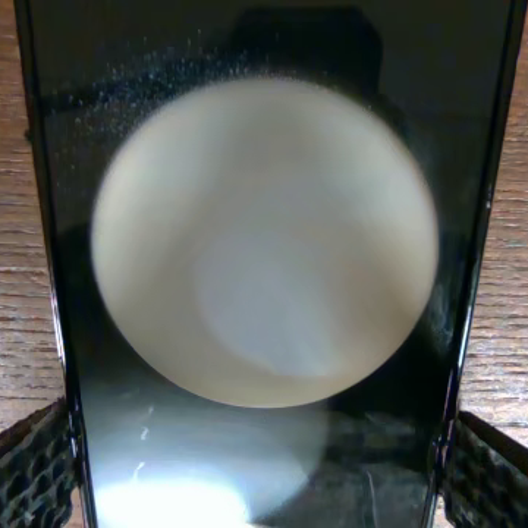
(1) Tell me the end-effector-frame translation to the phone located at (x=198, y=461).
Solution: 1.3 centimetres to the left, then 0.6 centimetres down, then 0.1 centimetres back
